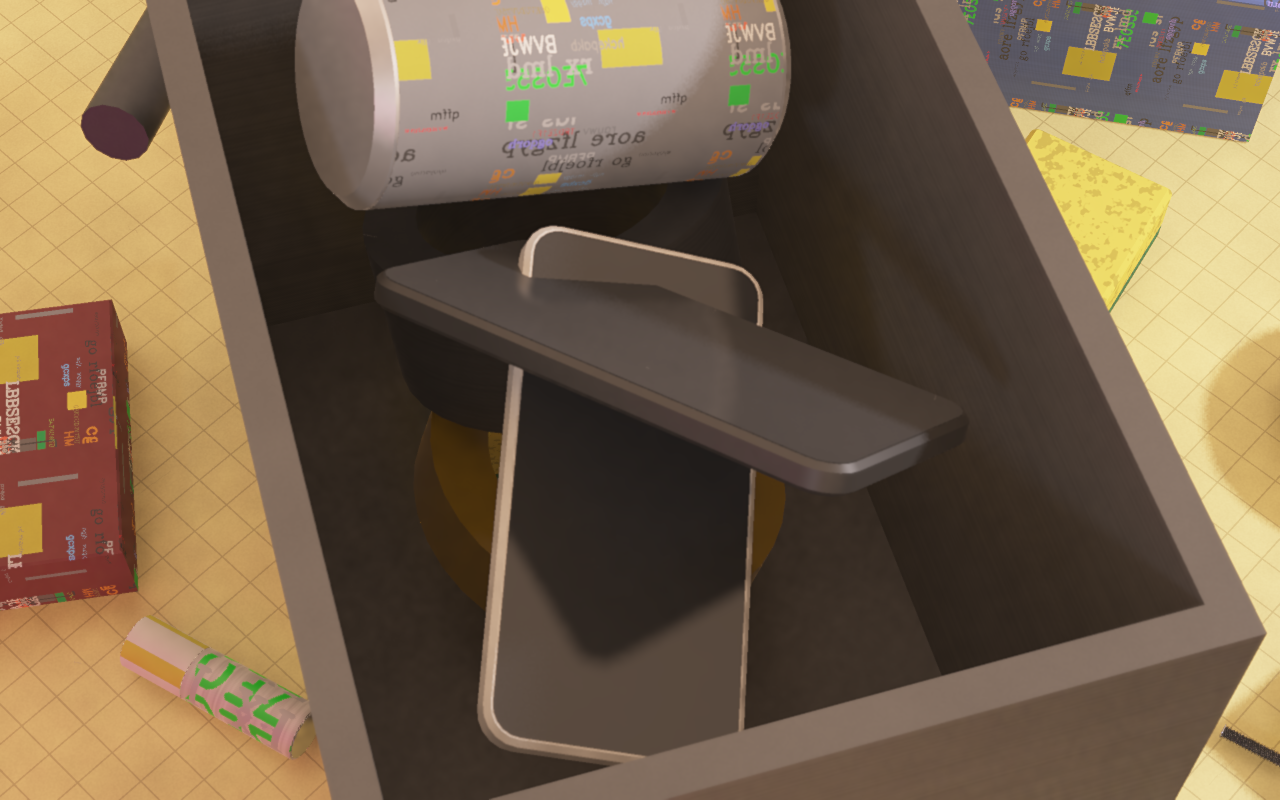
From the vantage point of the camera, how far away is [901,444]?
0.512 meters

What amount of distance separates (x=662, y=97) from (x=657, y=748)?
0.171m

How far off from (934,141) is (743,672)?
14.8cm

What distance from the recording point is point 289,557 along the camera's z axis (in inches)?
18.99

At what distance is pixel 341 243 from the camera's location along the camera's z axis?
749 mm

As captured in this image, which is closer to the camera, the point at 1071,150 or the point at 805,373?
the point at 805,373

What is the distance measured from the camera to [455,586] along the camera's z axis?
72.2cm

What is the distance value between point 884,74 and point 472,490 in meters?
0.168

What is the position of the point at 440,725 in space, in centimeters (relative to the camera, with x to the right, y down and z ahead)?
(-6.3, 10.2, 69.6)

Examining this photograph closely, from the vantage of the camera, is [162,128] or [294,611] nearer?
[294,611]

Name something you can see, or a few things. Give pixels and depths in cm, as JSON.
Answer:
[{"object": "can", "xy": [535, 94], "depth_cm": 56.7}, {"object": "battery", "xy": [219, 686], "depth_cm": 68.7}]

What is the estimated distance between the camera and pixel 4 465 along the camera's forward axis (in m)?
0.717

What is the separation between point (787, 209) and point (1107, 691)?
1.027 feet

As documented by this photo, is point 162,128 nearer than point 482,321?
No

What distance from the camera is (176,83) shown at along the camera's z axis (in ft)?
1.816

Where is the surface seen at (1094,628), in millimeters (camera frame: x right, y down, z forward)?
(113, 57, 551)

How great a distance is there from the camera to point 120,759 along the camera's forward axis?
0.693m

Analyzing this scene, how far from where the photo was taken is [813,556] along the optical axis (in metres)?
0.728
